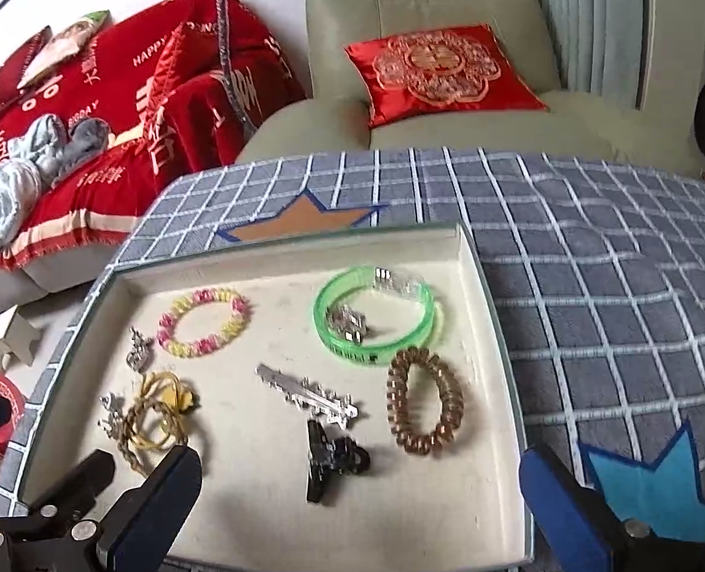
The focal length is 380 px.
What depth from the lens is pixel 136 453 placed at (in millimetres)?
190

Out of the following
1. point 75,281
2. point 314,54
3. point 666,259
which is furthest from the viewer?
point 75,281

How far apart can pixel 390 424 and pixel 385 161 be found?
31.0cm

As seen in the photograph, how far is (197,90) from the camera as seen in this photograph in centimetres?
75.4

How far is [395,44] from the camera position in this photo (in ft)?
2.757

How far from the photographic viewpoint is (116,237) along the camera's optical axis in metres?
0.946

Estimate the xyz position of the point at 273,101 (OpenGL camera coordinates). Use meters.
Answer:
(-0.268, 0.642, -1.174)

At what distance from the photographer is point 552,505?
75 mm

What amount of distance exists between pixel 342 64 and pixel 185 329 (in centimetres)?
99.2

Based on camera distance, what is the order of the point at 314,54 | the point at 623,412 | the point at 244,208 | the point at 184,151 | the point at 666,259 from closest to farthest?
1. the point at 623,412
2. the point at 666,259
3. the point at 244,208
4. the point at 184,151
5. the point at 314,54

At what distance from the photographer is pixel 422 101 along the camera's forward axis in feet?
2.472

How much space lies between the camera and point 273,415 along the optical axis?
0.199 meters

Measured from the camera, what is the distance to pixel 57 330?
120.0cm

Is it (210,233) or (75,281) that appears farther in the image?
(75,281)

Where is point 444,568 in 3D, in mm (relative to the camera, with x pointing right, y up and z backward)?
(41, -122, -129)

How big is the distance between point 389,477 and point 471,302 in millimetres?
121

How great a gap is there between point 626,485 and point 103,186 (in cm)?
121.3

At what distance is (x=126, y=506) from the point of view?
6.6cm

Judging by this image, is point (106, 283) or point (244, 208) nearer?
point (106, 283)

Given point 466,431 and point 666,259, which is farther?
point 666,259

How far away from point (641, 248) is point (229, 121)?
0.828 m

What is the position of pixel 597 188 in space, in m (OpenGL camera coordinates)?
(0.254, 0.113, -0.328)

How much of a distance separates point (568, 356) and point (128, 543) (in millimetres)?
230
